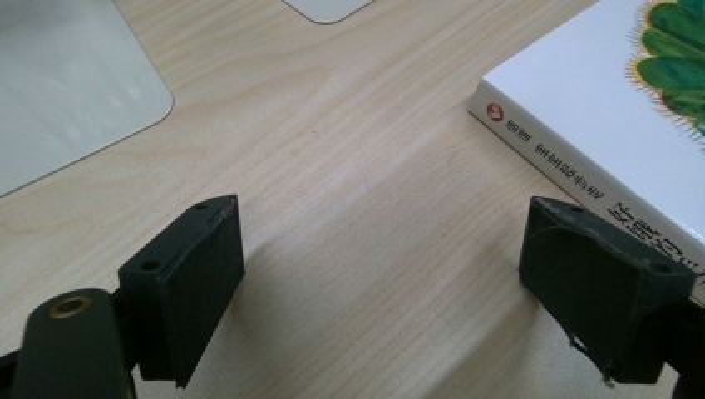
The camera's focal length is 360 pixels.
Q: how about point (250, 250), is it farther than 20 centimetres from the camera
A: no
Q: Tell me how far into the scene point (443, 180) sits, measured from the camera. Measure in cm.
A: 11.7 centimetres
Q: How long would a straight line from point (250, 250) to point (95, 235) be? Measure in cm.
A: 4.8 centimetres
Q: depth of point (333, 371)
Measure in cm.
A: 9.1 centimetres
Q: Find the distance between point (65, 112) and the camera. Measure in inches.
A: 5.1 inches
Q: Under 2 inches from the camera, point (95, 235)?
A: no
